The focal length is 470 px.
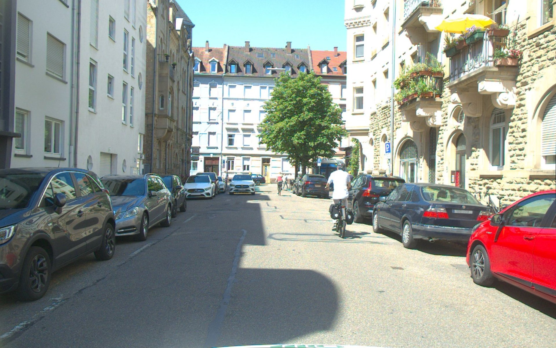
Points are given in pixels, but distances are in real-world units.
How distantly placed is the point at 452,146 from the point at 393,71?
893 centimetres

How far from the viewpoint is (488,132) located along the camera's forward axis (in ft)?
51.7

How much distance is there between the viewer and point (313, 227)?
13.4 meters

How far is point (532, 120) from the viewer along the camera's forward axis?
1301 cm

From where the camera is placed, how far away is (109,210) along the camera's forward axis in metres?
8.12

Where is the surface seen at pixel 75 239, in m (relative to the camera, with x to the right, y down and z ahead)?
(-2.93, 0.92, 6.63)

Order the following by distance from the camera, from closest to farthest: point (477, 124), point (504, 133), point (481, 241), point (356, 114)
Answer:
point (481, 241)
point (504, 133)
point (477, 124)
point (356, 114)

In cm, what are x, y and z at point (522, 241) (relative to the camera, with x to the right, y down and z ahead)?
(311, 87, 606)

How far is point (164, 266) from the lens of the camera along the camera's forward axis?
765cm

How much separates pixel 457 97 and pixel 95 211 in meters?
12.5

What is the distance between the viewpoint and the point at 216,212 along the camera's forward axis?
18385 millimetres

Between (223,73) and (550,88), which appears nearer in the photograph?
(550,88)

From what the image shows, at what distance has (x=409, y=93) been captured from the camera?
19.8m

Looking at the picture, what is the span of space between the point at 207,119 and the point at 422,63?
172 ft

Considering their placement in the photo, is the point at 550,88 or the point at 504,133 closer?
the point at 550,88

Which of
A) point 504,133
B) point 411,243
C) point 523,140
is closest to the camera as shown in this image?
point 411,243

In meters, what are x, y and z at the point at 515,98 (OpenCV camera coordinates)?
(6.87, -2.04, 13.82)

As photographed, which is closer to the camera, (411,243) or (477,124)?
(411,243)

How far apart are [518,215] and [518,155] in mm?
8296

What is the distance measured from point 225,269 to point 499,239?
13.4 ft

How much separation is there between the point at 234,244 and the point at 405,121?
45.7ft

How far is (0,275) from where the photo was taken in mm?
5106

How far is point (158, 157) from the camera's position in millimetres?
36462
